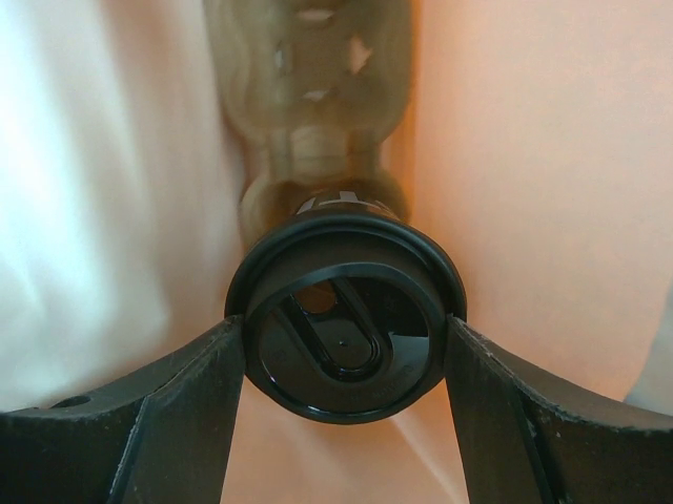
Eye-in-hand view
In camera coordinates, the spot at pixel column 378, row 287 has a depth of 0.133 m.
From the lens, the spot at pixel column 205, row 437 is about 0.082 m away.
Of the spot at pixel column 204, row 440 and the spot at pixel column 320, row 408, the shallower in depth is the spot at pixel column 204, row 440.
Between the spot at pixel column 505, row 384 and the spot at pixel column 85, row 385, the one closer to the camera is the spot at pixel column 505, row 384.
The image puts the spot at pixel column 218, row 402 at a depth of 0.089 m.
